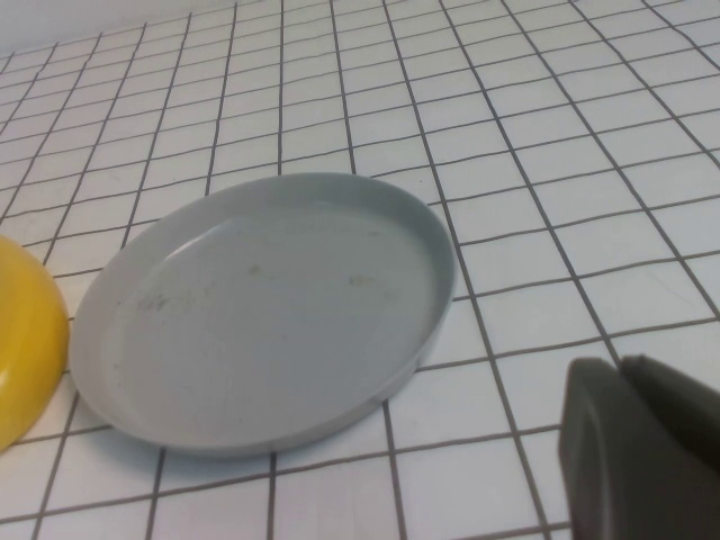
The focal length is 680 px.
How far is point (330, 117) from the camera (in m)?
0.494
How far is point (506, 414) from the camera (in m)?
0.273
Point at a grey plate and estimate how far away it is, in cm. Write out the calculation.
Pixel: (271, 305)
Opposite edges: (76, 388), (452, 245)
Size in pixels = √((452 − 76)² + (388 − 245)²) = 402 px
True size ≈ 18.6 cm
Distance = focal length × true size / size in pixels = 680 × 18.6 / 402 = 31.5 cm
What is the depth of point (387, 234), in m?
0.369
